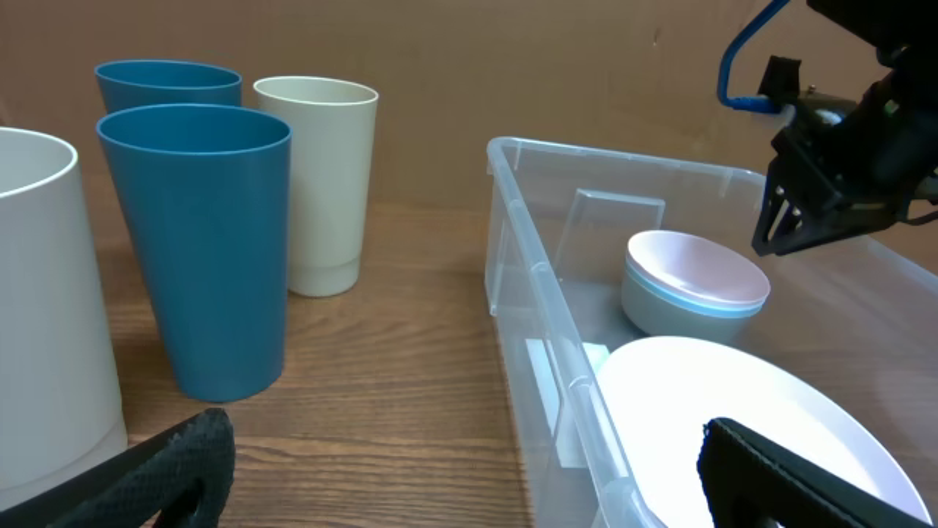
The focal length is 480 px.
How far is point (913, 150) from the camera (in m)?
0.269
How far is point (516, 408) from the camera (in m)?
0.320
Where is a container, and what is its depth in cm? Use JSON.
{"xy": [581, 197], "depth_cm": 45.8}
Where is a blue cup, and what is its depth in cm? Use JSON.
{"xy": [197, 154], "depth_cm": 21.3}
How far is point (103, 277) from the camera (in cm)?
39.1
